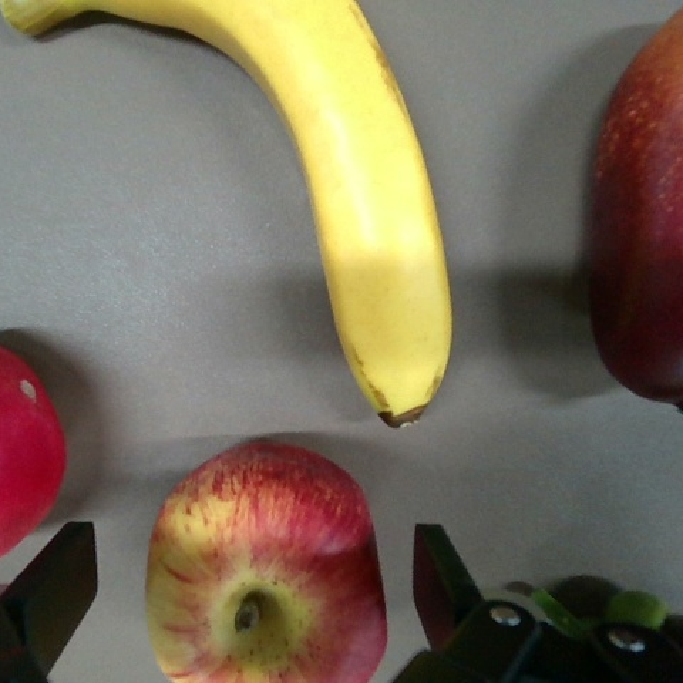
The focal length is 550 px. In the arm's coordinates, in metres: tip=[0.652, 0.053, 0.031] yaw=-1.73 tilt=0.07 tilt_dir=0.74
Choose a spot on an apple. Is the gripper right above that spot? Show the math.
Apple: at (263, 582)
Spot straight below the gripper: (254, 556)
Gap right in the picture ≈ 0.006 m
Gap up in the picture ≈ 0.003 m
Picture right, in the arm's axes = (cos(yaw), sin(yaw)) = (cos(-1.73), sin(-1.73)) = (-0.159, -0.987)
Picture up, in the arm's axes = (-sin(yaw), cos(yaw)) = (0.987, -0.159)
Move = gap right * picture right + gap up * picture up = 0.006 * (-0.159, -0.987) + 0.003 * (0.987, -0.159) = (0.002, -0.006) m
Goal = tip + move = (0.652, 0.053) + (0.002, -0.006) = (0.654, 0.047) m
Length of the move = sqrt(0.002^2 + (-0.006)^2) = 0.006 m
Lined up (within 0.02 m)? 0.006 < 0.02, so yes
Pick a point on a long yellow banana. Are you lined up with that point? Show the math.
Long yellow banana: at (310, 53)
Spot straight below the gripper: (254, 556)
Gap right in the picture ≈ 0.019 m
Gap up in the picture ≈ 0.143 m
Picture right, in the arm's axes = (cos(yaw), sin(yaw)) = (cos(-1.73), sin(-1.73)) = (-0.159, -0.987)
Picture up, in the arm's axes = (-sin(yaw), cos(yaw)) = (0.987, -0.159)
Move = gap right * picture right + gap up * picture up = 0.019 * (-0.159, -0.987) + 0.143 * (0.987, -0.159) = (0.138, -0.041) m
Goal = tip + move = (0.652, 0.053) + (0.138, -0.041) = (0.790, 0.012) m
Length of the move = sqrt(0.138^2 + (-0.041)^2) = 0.144 m
Lined up (within 0.02 m)? 0.144 >= 0.02, so no
